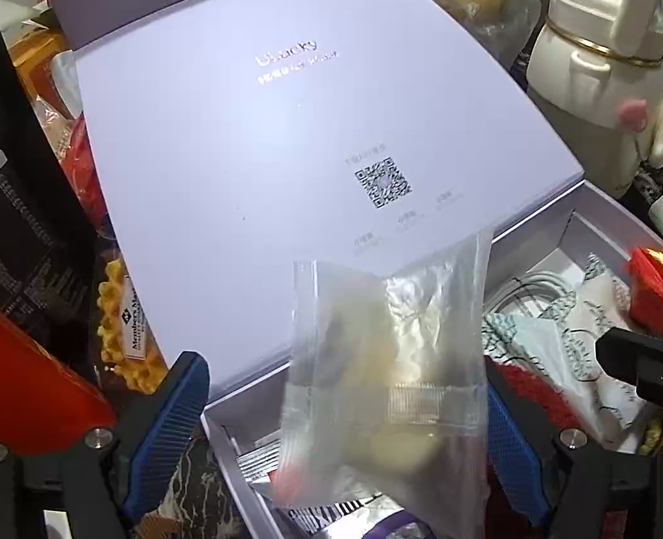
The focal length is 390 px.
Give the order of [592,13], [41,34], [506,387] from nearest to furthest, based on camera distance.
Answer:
[506,387] < [592,13] < [41,34]

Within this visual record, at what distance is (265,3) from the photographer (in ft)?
0.631

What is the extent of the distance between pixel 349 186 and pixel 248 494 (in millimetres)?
128

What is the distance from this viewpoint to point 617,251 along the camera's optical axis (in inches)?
6.90

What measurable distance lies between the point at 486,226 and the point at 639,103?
0.128 m

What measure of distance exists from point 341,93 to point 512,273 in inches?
5.06

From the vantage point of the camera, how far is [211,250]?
15.0 centimetres

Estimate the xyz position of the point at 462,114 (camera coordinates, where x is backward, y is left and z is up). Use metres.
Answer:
(-0.179, -0.066, 0.078)

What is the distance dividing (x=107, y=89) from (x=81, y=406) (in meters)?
0.163

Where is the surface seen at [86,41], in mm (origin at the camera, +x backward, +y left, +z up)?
(-176, 151, 138)

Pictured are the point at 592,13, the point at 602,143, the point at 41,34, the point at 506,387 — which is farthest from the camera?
the point at 41,34

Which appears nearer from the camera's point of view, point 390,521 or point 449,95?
point 390,521

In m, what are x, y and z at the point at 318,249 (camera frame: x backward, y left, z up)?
(-0.154, 0.005, 0.008)

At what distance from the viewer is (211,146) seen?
0.163 metres

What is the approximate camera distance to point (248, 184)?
0.522 feet

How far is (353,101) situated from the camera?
17.5cm

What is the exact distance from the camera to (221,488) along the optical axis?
167 mm

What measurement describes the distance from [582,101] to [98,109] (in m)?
0.265

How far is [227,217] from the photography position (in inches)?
6.08

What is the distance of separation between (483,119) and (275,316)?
140 millimetres

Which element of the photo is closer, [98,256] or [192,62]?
[192,62]

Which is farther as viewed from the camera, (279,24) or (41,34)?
(41,34)

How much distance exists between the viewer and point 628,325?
0.138 meters
